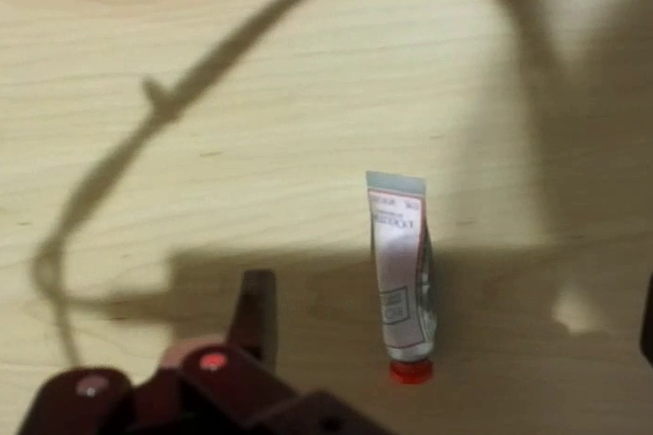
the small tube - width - 21 mm
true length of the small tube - 82 mm
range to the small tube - 245 mm
